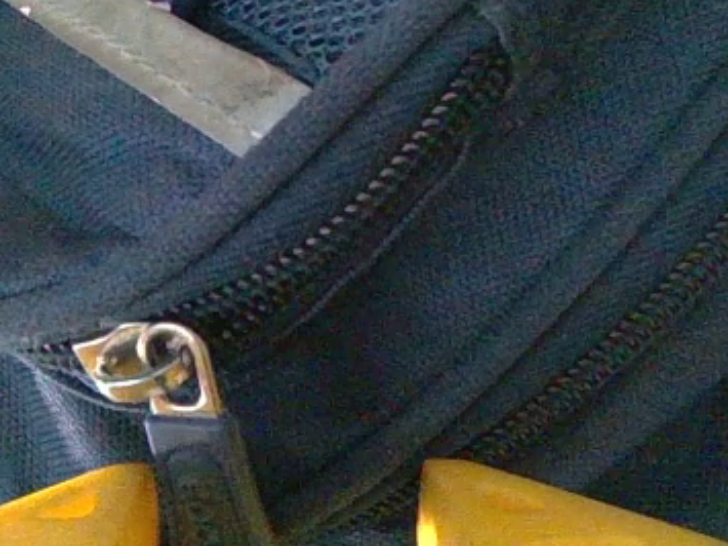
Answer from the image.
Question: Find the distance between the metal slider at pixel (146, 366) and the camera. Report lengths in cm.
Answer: 7.7 centimetres.

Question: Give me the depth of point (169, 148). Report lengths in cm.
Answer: Around 8.4 centimetres.

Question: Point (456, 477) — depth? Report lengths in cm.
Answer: I'd say 8.8 centimetres.

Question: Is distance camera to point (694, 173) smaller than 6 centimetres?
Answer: No

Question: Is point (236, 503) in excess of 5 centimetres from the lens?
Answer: Yes

